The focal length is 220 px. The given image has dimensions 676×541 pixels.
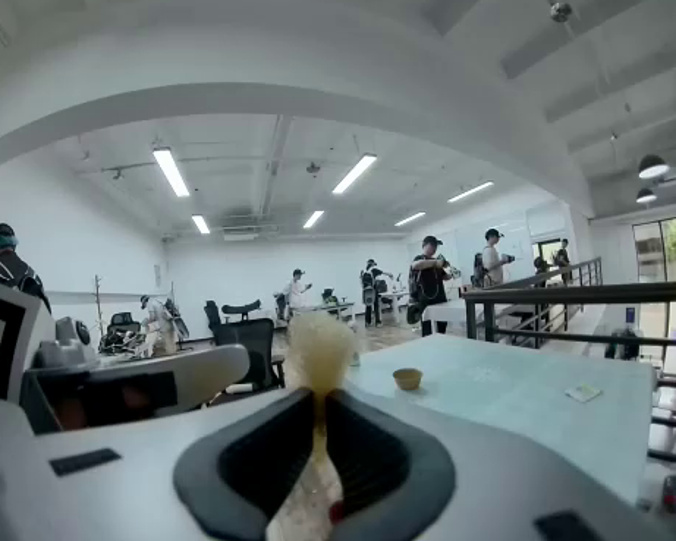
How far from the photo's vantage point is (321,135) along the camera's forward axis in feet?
10.260

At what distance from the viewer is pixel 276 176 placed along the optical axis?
3.853m

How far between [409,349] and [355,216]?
16.837 feet

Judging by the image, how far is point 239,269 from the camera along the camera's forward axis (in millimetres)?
5189

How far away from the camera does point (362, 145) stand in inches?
139.97

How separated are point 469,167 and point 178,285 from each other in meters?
7.501

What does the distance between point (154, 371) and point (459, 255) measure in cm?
617.4

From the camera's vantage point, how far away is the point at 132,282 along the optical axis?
3.332 metres

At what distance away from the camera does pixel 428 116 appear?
48.05 inches

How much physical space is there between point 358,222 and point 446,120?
182.98 inches

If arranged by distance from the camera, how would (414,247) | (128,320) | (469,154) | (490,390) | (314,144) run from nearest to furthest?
(490,390) < (469,154) < (128,320) < (314,144) < (414,247)

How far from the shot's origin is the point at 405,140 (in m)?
3.479

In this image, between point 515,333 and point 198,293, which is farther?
point 198,293

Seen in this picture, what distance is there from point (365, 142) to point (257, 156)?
1.778 meters

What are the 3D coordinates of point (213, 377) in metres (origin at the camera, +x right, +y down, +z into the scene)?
(-0.076, 0.065, 0.115)

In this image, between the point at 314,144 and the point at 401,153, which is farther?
the point at 401,153

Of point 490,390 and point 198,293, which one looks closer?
point 490,390

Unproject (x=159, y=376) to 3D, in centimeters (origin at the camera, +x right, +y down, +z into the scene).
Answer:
(-9.3, 5.5, 8.8)

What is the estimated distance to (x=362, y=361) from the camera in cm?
107.5

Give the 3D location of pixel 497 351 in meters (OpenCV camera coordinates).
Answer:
(0.754, 0.366, 0.882)

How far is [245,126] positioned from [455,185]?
4.748m

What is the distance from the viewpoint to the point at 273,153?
305.0 cm

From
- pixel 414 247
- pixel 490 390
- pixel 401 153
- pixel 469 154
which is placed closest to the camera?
pixel 490 390
